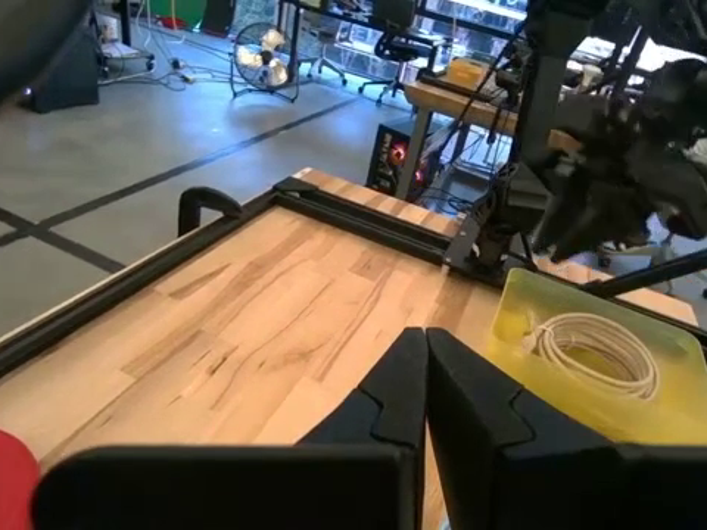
Input: Need to know if the surface at (360,414) is further from the camera than the surface at (404,348).
A: Yes
B: No
Output: B
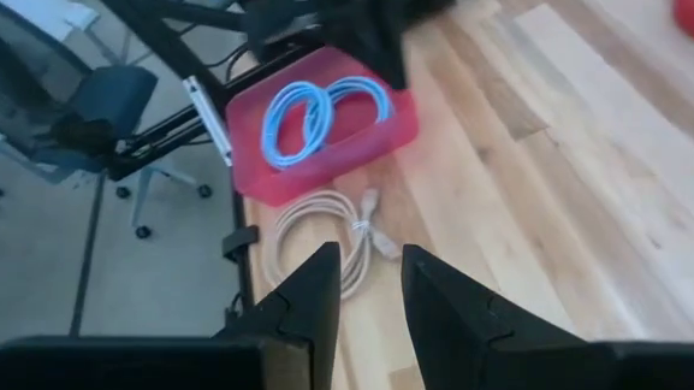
Input: Need to know if the surface at (569,321) is further from the camera than the surface at (63,117).
A: Yes
B: No
Output: B
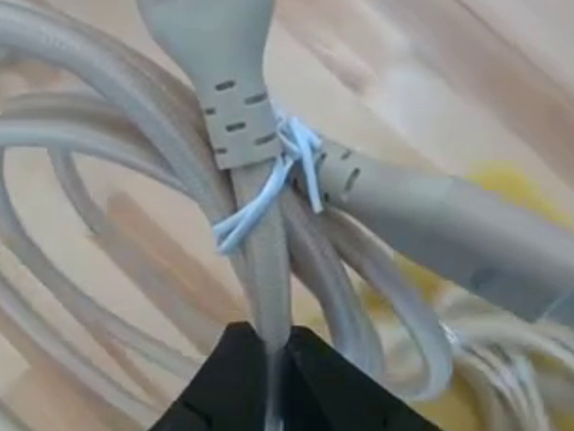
Input: Need to know if the surface at (207,44) is further from the camera than the surface at (202,315).
A: No
B: Yes
Output: A
